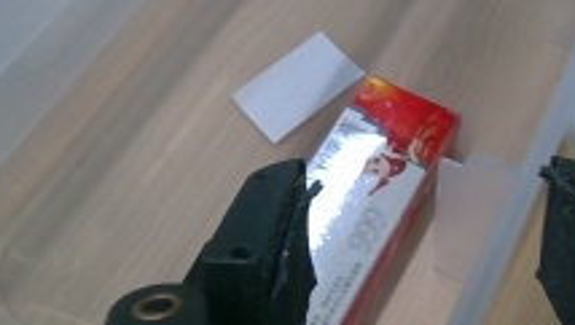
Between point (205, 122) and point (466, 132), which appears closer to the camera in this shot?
point (466, 132)

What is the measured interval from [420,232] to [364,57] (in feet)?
0.29

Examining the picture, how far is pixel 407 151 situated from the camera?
0.21 m

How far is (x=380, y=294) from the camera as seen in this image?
21.8 centimetres

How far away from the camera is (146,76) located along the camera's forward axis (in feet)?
0.94

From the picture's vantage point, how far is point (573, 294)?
0.09 metres

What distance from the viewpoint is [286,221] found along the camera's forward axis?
0.09m

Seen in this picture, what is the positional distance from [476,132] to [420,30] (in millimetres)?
60

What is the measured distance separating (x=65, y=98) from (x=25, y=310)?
0.10 m

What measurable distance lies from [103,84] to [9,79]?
4.8cm

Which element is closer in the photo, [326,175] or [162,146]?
[326,175]

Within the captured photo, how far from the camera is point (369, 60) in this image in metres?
0.27

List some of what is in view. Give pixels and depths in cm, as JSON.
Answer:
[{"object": "carton", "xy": [361, 240], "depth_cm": 20.3}]

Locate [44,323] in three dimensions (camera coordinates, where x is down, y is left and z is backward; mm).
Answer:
(63, 93, -238)

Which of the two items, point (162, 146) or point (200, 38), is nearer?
point (162, 146)

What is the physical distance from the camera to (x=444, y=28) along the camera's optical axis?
0.882 ft

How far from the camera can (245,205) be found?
9.2 cm

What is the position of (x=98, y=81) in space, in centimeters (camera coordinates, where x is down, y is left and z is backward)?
(-3.8, 8.7, -28.8)
